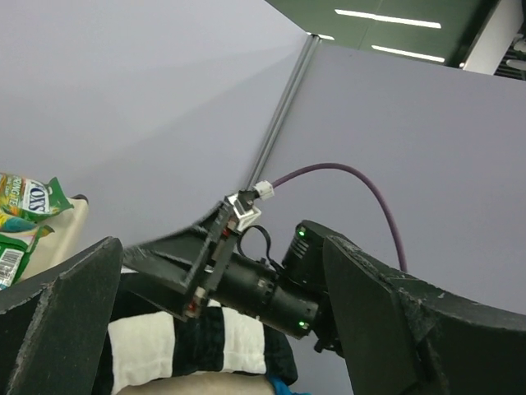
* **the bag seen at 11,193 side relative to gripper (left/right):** left
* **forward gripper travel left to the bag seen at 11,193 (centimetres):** 22.2
